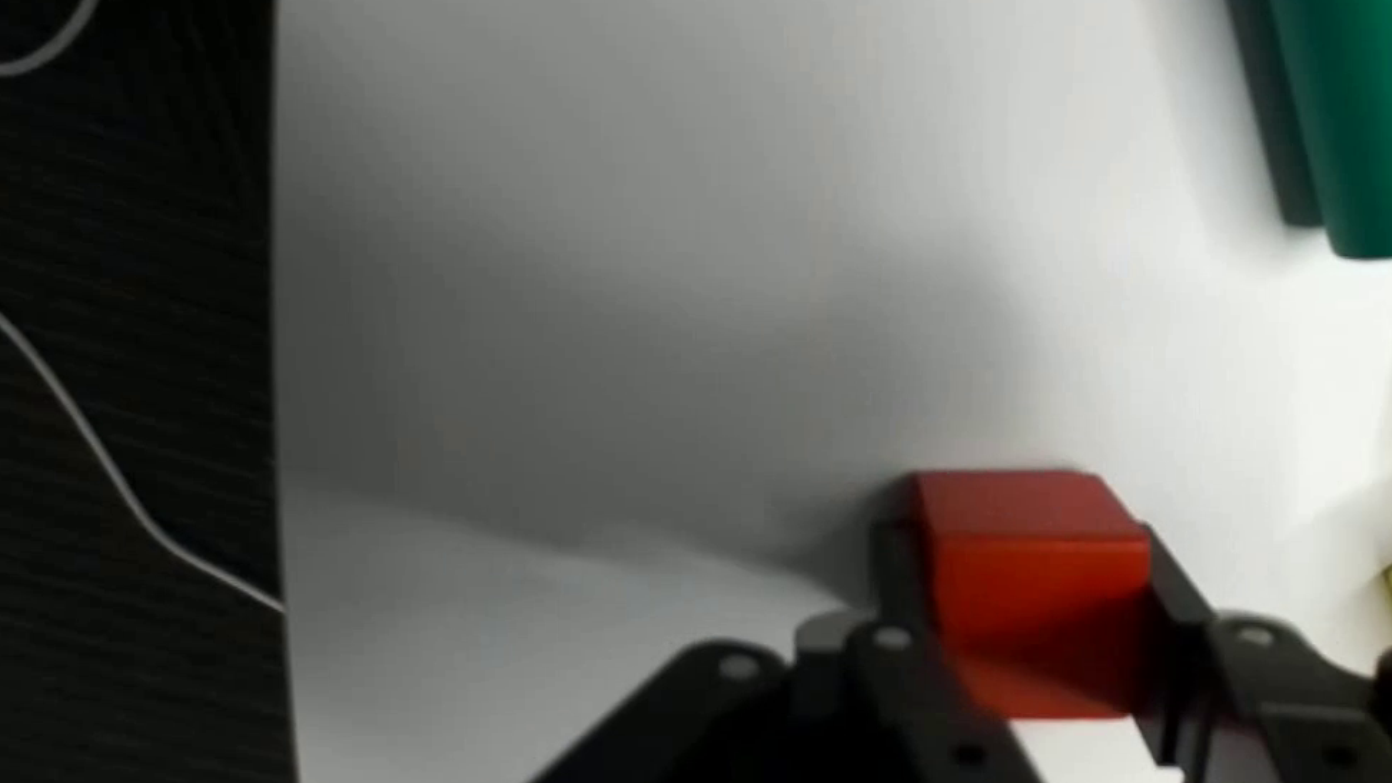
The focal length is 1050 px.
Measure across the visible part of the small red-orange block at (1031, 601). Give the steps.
Real size ≈ 4.1 cm
Edges: (1031, 471), (1031, 719)
Size in the image = 719 - 471 = 248 px
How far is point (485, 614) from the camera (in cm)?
18.0
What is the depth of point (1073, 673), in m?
0.153
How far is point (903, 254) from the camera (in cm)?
16.6
